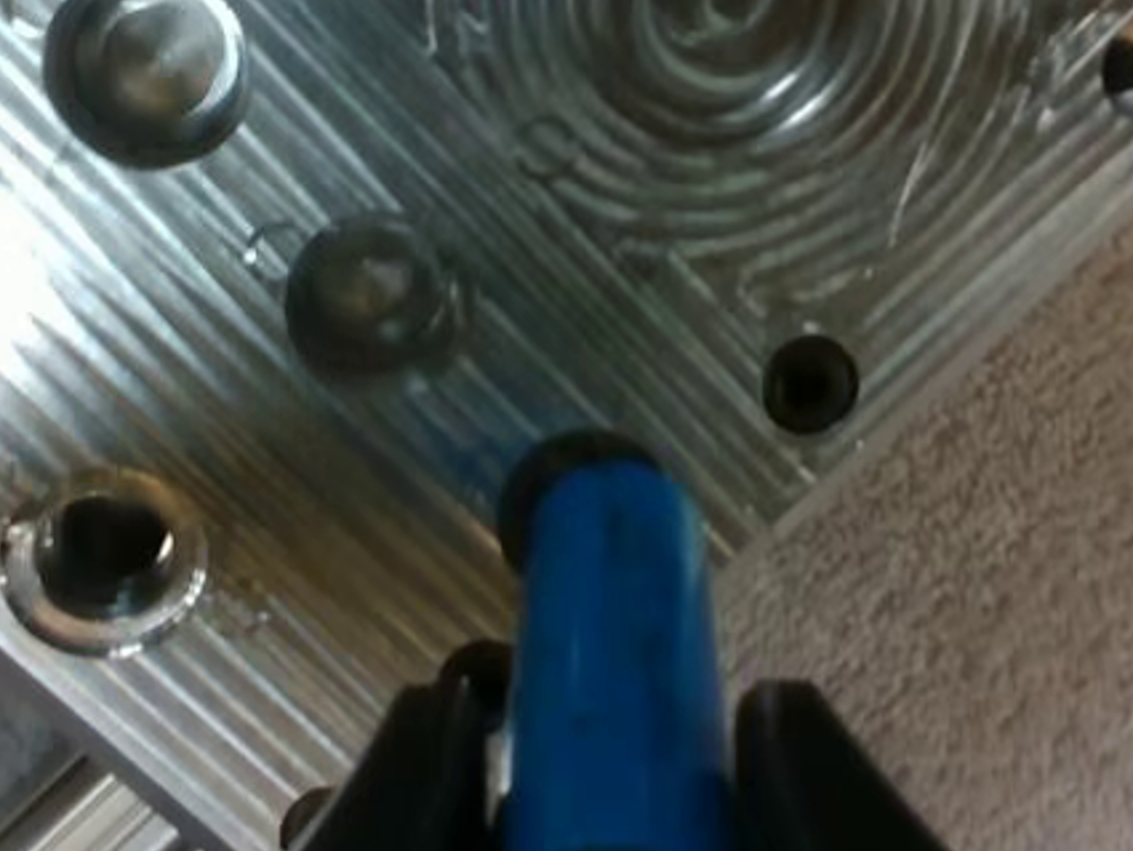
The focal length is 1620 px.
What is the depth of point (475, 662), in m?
0.17
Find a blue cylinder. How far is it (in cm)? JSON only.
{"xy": [617, 806], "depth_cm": 9.2}
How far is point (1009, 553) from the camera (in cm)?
24.2
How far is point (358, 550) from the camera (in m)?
0.16
